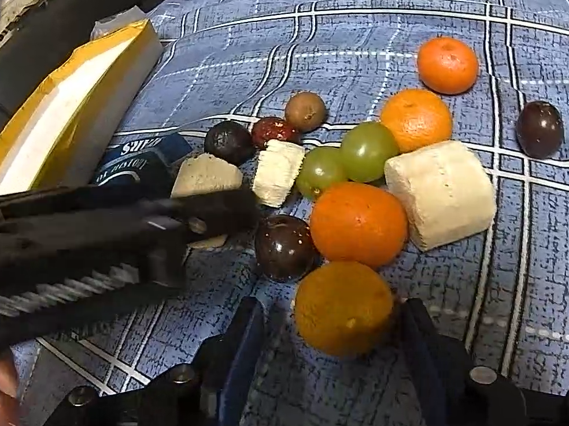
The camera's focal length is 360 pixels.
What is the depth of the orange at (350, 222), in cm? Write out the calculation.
Real size ≈ 3.5 cm
Opposite edges: (310, 216), (407, 231)
Size in pixels = √((407 − 310)² + (231 − 216)²) = 98 px
Distance from the camera = focal length × real size ÷ size in pixels = 360 × 3.5 ÷ 98 = 12.9 cm
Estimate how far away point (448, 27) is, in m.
0.229
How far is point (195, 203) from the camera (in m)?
0.115
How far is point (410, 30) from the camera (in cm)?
23.5
